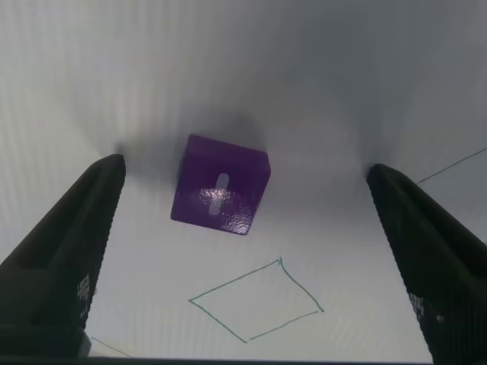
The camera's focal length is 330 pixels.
Measure the width of the block at pixel (224, 175) from the image. In cm, please. Round it. Return JSON.

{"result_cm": 3}

Quick one: the green drawn square at pixel (262, 300) or the block at pixel (224, 175), which is farther out from the camera? Return JSON.

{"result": "green drawn square"}

